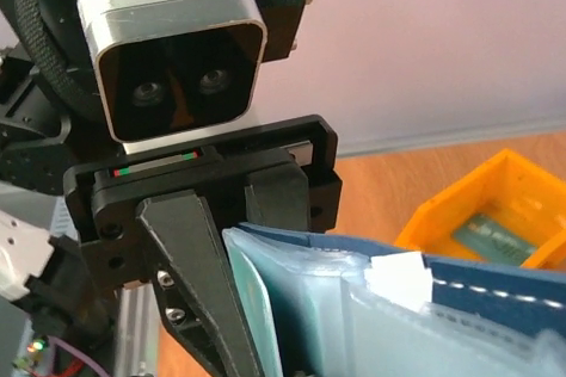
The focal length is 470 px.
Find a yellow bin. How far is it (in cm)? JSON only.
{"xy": [509, 214], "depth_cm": 57.0}
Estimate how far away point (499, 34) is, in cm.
60.5
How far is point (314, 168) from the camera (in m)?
0.186
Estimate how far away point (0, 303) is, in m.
0.612
